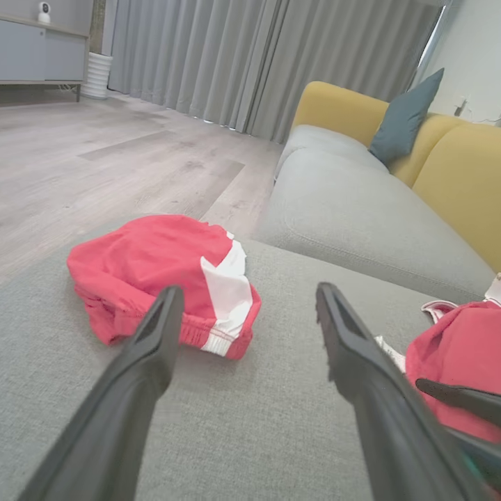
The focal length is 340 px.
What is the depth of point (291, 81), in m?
3.39
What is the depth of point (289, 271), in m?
0.45
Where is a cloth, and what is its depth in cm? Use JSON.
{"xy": [165, 251], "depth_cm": 32.0}
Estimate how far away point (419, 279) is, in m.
0.67
